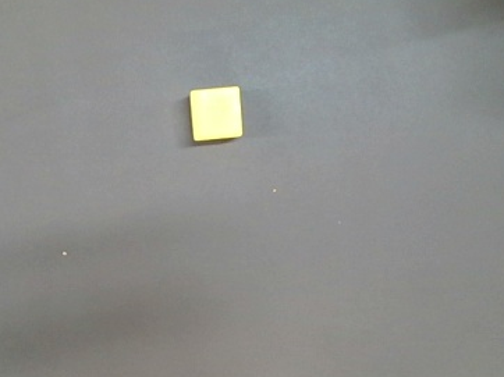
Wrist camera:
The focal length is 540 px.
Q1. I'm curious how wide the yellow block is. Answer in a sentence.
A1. Edge to edge, the yellow block spans 5.1 centimetres.

